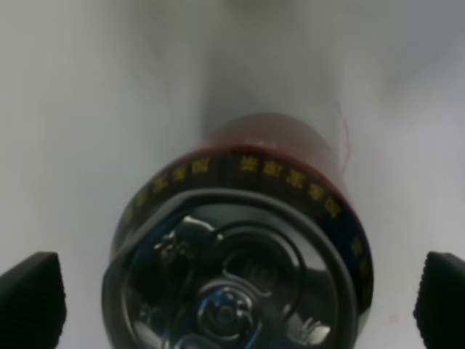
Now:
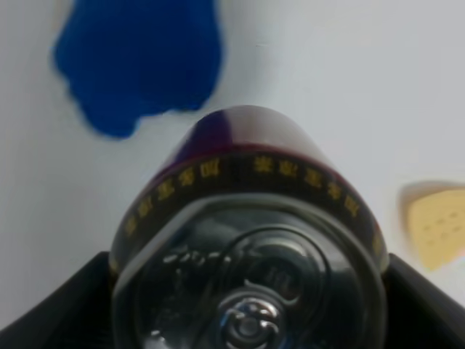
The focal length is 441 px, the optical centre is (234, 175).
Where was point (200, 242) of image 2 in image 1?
moved
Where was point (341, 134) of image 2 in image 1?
out of view
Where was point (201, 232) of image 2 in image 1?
moved
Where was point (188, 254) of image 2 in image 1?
moved
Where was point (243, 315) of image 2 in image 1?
moved
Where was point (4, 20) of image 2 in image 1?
[442, 69]
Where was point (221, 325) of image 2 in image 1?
moved
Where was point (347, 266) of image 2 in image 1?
moved
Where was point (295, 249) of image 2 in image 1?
moved
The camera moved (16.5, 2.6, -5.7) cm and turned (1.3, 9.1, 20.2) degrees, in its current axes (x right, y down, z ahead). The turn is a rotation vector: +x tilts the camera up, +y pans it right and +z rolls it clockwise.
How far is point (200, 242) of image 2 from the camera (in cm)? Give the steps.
Match in image 1: it moved, so can't triangulate
Estimated depth ≈ 8.5 cm
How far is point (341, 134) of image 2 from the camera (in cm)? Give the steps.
Match in image 1: out of view, so can't triangulate
Estimated depth ≈ 27.9 cm
